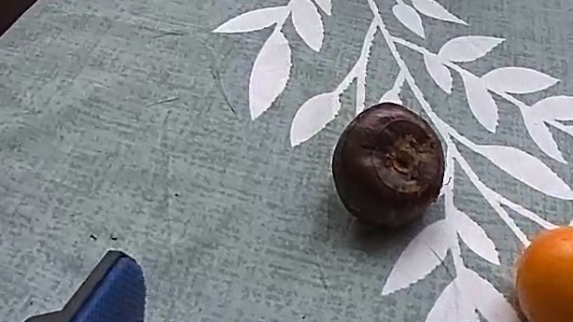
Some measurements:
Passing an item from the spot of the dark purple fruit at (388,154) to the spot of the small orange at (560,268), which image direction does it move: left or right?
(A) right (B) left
(A) right
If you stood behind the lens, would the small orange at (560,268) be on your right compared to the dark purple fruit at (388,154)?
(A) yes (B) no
(A) yes
